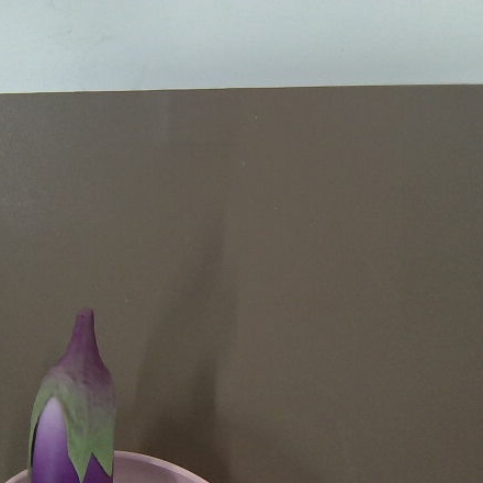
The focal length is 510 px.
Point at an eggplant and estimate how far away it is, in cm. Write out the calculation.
Position in the image: (71, 427)
Opposite edges: (32, 417), (114, 419)
Apparent size = sqrt((114 - 32)^2 + (419 - 417)^2) = 82 px
True size ≈ 3.6 cm
Distance from the camera = focal length * true size / apparent size = 510 * 3.6 / 82 = 22.4 cm
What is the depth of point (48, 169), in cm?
31.8
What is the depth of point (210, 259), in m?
0.290
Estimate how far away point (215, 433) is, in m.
0.275
